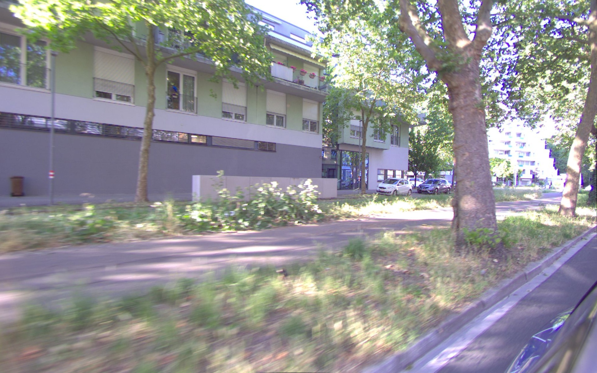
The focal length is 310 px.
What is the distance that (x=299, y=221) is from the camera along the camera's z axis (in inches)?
327

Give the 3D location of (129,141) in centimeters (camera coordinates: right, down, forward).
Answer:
(-950, -230, 1776)

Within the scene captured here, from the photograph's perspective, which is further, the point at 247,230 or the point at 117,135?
the point at 117,135

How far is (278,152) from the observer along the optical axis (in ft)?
81.3

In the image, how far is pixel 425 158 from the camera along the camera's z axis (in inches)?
1614

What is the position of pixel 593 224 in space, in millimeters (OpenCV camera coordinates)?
(10392, 1398, 10716)

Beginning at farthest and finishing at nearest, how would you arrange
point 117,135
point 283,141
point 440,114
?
1. point 440,114
2. point 283,141
3. point 117,135

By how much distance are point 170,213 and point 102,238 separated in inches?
62.0

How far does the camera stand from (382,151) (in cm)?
3425

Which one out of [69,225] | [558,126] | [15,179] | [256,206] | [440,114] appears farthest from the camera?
[558,126]

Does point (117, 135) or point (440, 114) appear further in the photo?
point (440, 114)

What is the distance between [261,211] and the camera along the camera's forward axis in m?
7.89

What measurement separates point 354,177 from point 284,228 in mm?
24595

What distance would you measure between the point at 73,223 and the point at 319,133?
77.3ft

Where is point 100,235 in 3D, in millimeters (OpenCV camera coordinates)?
(-3546, 919, 5654)

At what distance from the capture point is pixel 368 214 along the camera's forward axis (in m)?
10.2

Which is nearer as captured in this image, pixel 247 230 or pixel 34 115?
pixel 247 230

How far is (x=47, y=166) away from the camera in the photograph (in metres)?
15.4

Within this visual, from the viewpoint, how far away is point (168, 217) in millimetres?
6442

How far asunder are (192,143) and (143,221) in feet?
47.8

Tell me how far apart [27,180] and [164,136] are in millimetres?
7628

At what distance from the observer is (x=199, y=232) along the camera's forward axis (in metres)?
6.36

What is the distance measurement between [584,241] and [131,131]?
22167 millimetres
